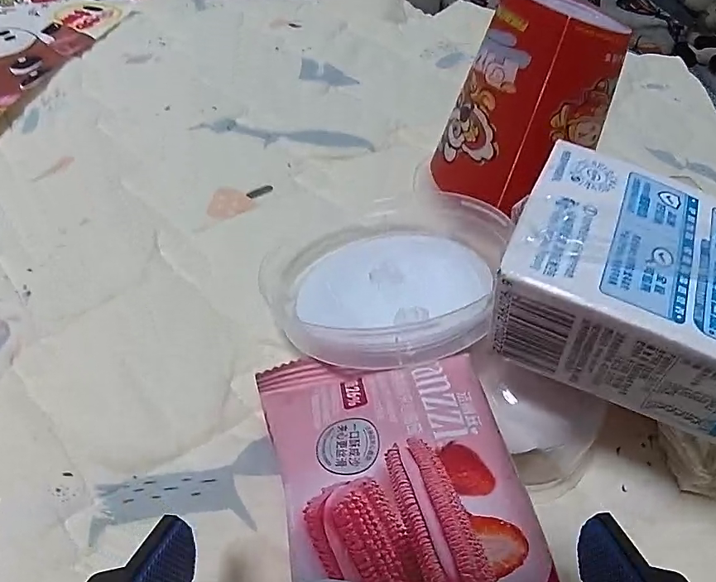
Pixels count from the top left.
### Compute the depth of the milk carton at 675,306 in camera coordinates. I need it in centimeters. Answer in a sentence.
The milk carton at 675,306 appears at a camera distance of 10.8 centimeters.

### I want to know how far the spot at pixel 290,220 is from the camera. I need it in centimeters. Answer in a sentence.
From the viewpoint of this photo, the spot at pixel 290,220 is 23.3 centimeters away.

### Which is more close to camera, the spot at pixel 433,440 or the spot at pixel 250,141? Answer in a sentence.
Measured from the camera, the closer of the spot at pixel 433,440 and the spot at pixel 250,141 is the spot at pixel 433,440.

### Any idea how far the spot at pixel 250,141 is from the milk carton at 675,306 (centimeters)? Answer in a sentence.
The distance separating the spot at pixel 250,141 and the milk carton at 675,306 is roughly 23.3 centimeters.

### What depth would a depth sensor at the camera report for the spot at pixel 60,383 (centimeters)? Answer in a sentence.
The distance between the lens and the spot at pixel 60,383 is 16.6 centimeters.

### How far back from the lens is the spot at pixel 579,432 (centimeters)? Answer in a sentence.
The z-distance from the camera to the spot at pixel 579,432 is 15.4 centimeters.

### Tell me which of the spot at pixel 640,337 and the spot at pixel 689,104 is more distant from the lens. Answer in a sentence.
Of the two, the spot at pixel 640,337 and the spot at pixel 689,104, the farther is the spot at pixel 689,104.

